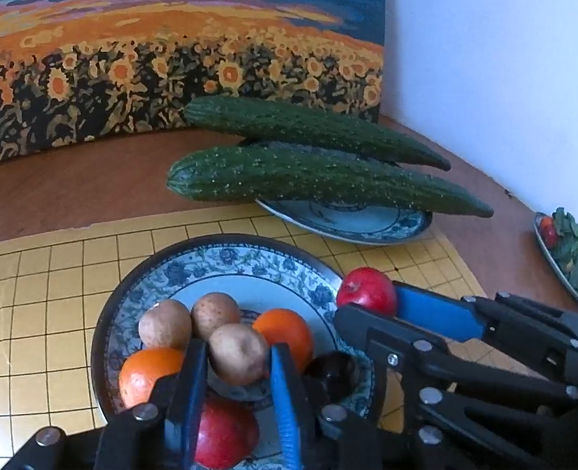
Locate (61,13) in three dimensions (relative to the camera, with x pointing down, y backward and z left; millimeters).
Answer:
(-216, -191, 194)

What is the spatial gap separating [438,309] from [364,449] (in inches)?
3.94

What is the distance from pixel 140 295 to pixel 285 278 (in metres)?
0.086

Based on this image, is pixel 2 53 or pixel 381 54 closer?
pixel 2 53

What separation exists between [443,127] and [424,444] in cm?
50.9

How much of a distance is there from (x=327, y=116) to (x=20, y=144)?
0.295 meters

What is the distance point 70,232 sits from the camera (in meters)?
0.183

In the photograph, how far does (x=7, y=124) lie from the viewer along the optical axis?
20.7 centimetres

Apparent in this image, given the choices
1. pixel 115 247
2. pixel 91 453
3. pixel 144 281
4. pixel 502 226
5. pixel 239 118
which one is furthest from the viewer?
pixel 502 226

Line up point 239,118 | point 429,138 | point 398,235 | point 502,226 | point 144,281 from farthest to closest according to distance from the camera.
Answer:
point 429,138 → point 502,226 → point 239,118 → point 398,235 → point 144,281

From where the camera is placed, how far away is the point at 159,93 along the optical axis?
279 millimetres

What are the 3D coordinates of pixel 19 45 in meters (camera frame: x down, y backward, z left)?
(-0.190, -0.181, 0.234)

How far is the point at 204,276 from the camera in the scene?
0.597ft

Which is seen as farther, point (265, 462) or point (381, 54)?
point (381, 54)

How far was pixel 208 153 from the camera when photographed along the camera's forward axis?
18.6 centimetres

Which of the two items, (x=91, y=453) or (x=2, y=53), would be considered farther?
(x=2, y=53)

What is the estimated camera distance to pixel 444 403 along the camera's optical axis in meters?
0.076

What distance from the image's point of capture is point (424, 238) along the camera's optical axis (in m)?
0.275

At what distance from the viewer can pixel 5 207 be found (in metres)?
0.186

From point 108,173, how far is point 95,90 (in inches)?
3.64

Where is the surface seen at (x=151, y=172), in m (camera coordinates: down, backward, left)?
(-0.055, -0.252, 0.114)

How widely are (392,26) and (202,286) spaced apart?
1.543ft

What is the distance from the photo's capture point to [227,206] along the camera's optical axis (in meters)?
0.237
